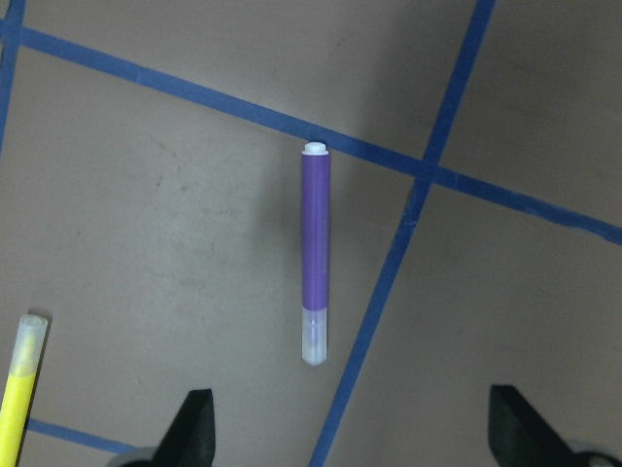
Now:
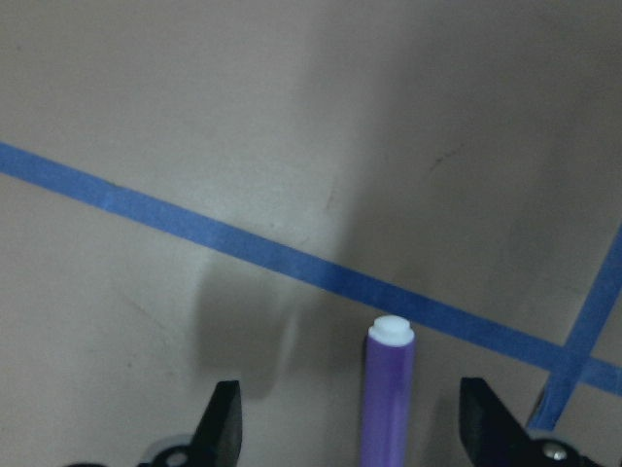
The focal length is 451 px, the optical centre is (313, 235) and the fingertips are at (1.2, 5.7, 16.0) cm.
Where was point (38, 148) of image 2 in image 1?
[95, 44]
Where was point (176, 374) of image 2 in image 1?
[187, 187]
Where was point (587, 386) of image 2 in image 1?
[437, 185]
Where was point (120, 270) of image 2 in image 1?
[149, 122]
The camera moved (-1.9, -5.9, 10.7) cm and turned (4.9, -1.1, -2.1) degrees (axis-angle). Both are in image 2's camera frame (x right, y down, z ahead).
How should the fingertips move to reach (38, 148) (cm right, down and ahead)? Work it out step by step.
In image 1: (95, 44)
Lens distortion: small
Without the rotation = (95, 44) rotated by (-4.9, 1.1, 2.1) degrees = (118, 82)
Parallax in x = 118 - 38 = 80 px
Pixels from centre = 118 - 313 = -195 px
Depth = (focal length × move right - pixels from centre × move ahead) / parallax = (451 × (-1.9) - (-195) × 10.7) / 80 = (-856.9 - (-2086.5)) / 80 = 1229.6 / 80 = 15.4 cm
Right of the camera = (x - centre x) × depth / focal length = (38 - 313) × 15.4 / 451 = -9.4 cm
Down from the camera = (y - centre y) × depth / focal length = (148 - 235) × 15.4 / 451 = -3.0 cm
From the fingertips = (right, down, depth) - fingertips = (-9.4, -3.0, 15.4) - (1.2, 5.7, 16.0) = (-10.6, -8.7, -0.6) cm
Would the fingertips close on that exact spot? no
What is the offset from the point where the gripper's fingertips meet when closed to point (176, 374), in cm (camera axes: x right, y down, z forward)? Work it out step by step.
In image 1: (187, 187)
Lens distortion: small
Without the rotation = (187, 187) rotated by (-4.9, 1.1, 2.1) degrees = (198, 222)
Parallax in y = 222 - 374 = -152 px
Pixels from centre = 222 - 235 = -13 px
Depth = (focal length × move down - pixels from centre × move ahead) / parallax = (451 × (-5.9) - (-13) × 10.7) / (-152) = (-2660.9 - (-139.1)) / (-152) = -2521.8 / (-152) = 16.6 cm
Right of the camera = (x - centre x) × depth / focal length = (176 - 313) × 16.6 / 451 = -5.0 cm
Down from the camera = (y - centre y) × depth / focal length = (374 - 235) × 16.6 / 451 = 5.1 cm
From the fingertips = (right, down, depth) - fingertips = (-5.0, 5.1, 16.6) - (1.2, 5.7, 16.0) = (-6.2, -0.6, 0.6) cm
Would the fingertips close on that exact spot? no
